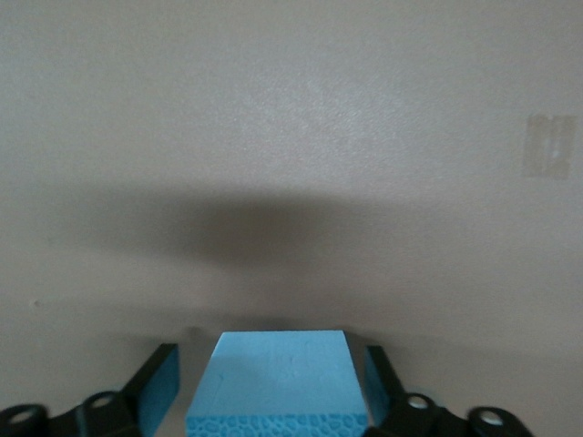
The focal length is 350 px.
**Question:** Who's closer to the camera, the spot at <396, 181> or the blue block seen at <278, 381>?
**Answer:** The blue block seen at <278, 381>.

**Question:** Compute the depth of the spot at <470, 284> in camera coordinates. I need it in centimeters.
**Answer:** Roughly 16.9 cm.

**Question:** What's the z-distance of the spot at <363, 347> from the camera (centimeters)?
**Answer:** Roughly 17.4 cm.

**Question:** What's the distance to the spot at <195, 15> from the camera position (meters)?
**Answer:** Roughly 0.149 m.

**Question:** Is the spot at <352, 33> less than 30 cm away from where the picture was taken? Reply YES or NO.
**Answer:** YES.

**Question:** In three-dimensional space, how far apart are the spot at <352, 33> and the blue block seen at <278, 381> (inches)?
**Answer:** Roughly 5.8 in.

